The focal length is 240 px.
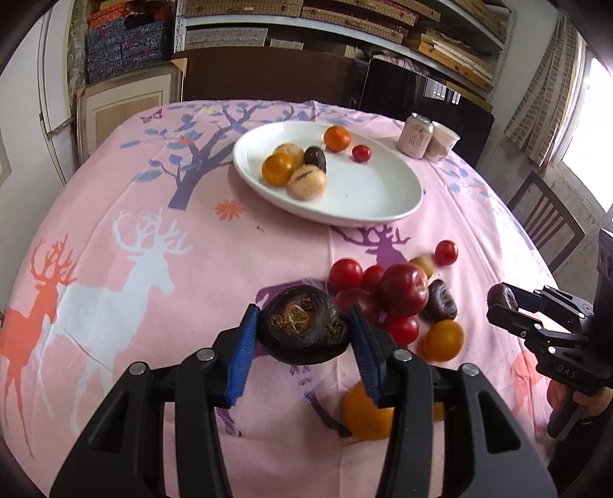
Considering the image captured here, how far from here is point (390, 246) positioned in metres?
0.248

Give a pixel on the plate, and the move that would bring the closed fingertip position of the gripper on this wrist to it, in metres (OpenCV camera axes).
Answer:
[383,207], offset (0.101, -0.091, 0.149)

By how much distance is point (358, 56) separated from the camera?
2.952 ft

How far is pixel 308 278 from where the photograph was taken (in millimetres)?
205

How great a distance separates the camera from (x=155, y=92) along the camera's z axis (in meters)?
0.733

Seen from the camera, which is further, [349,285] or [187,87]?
[187,87]

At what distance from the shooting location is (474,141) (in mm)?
1100

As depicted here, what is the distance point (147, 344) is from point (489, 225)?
506mm

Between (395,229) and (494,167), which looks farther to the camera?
(494,167)

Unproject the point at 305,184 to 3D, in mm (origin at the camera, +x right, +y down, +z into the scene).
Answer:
(2, -72, 243)

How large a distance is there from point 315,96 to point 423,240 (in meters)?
1.029

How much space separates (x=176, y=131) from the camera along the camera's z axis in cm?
35.0

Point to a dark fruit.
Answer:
[303,331]

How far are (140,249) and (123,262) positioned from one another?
0.074 feet

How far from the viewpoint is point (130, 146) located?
296 mm

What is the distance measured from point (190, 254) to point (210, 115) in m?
0.362

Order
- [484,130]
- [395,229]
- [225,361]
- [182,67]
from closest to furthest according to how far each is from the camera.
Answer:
[225,361], [395,229], [182,67], [484,130]

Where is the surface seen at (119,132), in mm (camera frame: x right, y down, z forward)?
(-385, -251, 333)

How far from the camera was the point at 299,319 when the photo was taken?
107mm
